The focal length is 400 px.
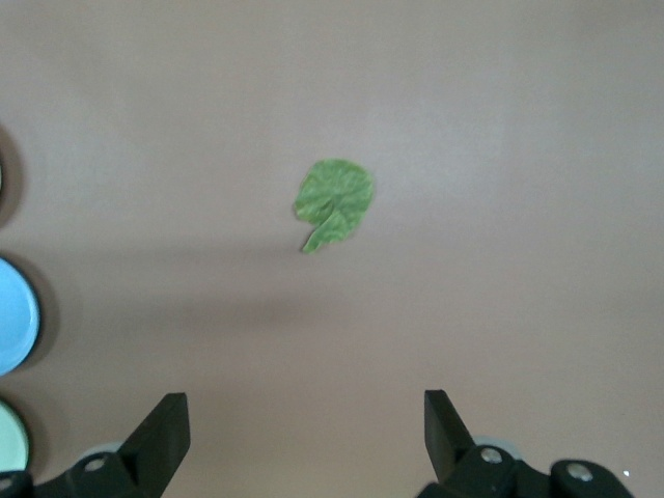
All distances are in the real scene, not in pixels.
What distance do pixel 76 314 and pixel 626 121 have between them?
859 mm

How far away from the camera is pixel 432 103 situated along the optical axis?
566 mm

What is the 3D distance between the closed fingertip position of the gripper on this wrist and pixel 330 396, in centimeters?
48.8

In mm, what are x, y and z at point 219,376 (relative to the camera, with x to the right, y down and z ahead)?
(-178, 194, 620)

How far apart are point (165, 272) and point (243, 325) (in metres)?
0.141

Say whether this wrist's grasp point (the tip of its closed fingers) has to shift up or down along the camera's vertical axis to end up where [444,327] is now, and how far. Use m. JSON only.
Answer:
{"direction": "down", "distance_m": 0.056}

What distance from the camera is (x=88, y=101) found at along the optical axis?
571 millimetres

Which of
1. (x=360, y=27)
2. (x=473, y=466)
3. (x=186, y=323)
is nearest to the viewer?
(x=473, y=466)

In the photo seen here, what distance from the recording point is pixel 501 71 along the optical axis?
1.833 feet

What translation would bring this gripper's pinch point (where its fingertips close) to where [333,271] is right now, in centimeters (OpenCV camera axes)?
(0.9, -2.9, 43.5)

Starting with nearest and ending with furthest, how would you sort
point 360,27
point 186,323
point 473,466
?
point 473,466, point 360,27, point 186,323

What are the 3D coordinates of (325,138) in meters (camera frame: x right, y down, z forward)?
(-0.013, -0.160, 0.575)

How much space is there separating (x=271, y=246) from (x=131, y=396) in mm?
328

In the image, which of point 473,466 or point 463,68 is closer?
point 473,466

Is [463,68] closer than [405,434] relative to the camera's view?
Yes

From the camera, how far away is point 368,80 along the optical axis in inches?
22.18

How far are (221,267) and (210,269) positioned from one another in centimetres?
1.8

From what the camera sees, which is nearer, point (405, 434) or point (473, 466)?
point (473, 466)

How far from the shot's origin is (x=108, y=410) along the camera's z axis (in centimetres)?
62.9

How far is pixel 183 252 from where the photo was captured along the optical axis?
0.598 meters

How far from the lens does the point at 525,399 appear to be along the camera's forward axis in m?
0.619

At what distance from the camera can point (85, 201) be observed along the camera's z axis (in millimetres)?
590

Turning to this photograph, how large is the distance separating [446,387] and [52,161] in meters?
0.681

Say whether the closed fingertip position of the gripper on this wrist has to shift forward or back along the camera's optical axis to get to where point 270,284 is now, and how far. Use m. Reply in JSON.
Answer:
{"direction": "forward", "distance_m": 0.438}

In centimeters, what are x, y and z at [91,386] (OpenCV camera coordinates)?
(-38.1, 21.3, 62.5)

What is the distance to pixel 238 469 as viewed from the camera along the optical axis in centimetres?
63.8

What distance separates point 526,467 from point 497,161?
1.760 ft
